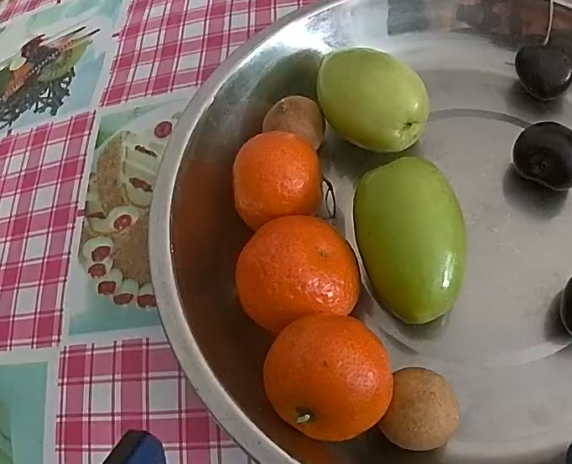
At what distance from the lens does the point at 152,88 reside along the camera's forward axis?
9.75 inches

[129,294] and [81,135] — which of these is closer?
[129,294]

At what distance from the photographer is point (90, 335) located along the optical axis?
19.0 centimetres

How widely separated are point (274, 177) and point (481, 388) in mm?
98

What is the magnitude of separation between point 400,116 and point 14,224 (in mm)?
182

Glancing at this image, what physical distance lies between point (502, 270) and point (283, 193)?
8.2 cm

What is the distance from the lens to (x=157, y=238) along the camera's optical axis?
0.546 ft

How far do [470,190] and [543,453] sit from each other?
0.336 ft

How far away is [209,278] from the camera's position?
0.562ft

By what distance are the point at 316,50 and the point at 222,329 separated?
0.414 ft

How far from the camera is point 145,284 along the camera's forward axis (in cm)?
19.5

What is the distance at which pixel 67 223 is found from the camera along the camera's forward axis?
219mm

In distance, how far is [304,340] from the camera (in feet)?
0.438

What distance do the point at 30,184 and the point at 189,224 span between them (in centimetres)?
11.4

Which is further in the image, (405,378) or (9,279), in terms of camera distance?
(9,279)

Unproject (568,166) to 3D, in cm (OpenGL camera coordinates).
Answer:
(10.1, 2.7, -16.7)

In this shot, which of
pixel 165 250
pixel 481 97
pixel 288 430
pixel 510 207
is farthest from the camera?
pixel 481 97

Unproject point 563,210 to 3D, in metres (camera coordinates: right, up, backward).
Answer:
(0.107, 0.011, -0.180)

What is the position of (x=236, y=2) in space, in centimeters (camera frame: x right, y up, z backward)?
(-3.1, 12.9, -27.0)

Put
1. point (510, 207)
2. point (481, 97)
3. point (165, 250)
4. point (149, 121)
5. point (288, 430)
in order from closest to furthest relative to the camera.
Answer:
1. point (288, 430)
2. point (165, 250)
3. point (510, 207)
4. point (481, 97)
5. point (149, 121)

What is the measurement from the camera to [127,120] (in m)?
0.240

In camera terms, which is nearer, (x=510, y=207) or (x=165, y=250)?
(x=165, y=250)

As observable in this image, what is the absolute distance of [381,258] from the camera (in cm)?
15.4
